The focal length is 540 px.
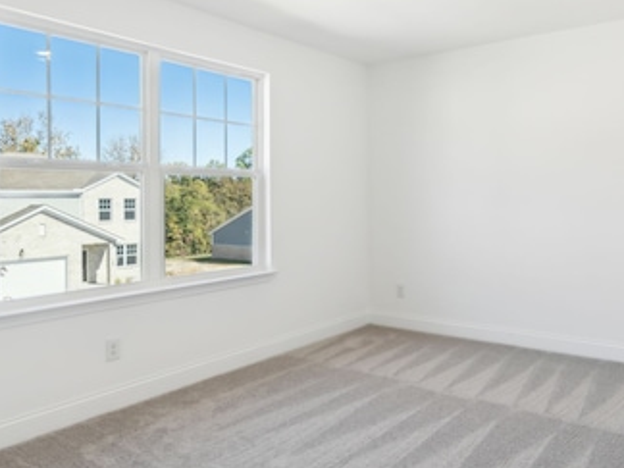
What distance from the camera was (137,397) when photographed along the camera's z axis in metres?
3.41

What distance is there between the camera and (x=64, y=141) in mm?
3144

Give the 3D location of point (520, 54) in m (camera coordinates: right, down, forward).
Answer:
(1.68, -1.43, 4.05)

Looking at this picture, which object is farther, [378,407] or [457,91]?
[457,91]

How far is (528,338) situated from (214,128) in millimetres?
2883

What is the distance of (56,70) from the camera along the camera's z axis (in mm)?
3120

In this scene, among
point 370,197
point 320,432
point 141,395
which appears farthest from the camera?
point 370,197

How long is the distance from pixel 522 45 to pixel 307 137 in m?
1.89

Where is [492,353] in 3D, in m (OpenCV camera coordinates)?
(1.41, 0.92, 4.07)

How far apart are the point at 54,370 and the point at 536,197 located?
11.1ft

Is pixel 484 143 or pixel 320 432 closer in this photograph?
pixel 320 432

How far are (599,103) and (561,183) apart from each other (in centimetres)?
65

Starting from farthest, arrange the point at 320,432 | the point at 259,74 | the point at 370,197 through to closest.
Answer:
the point at 370,197 > the point at 259,74 > the point at 320,432

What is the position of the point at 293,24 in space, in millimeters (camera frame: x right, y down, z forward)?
(-112, -1521, 3868)

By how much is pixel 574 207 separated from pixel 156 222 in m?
2.97

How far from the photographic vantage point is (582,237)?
384cm

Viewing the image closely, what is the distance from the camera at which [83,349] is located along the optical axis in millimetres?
3199

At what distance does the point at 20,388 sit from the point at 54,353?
21cm

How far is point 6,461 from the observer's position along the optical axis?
2.77 meters

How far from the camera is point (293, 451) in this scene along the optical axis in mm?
2704

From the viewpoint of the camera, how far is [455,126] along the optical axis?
449cm

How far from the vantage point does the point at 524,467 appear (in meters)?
2.40
